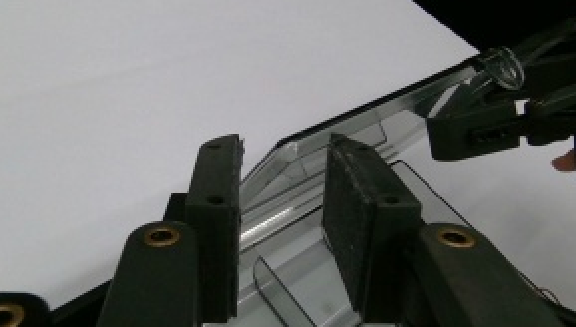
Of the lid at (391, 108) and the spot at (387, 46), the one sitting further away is the spot at (387, 46).
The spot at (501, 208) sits 36.9 centimeters from the camera.
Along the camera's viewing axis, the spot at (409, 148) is 38.2 centimeters out.
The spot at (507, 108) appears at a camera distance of 21.1 centimeters.
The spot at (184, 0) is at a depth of 42.9 centimeters.
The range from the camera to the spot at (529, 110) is 20.7 centimeters.
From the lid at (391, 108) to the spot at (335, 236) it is 14.6 centimeters.
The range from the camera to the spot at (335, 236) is 9.9 centimeters.
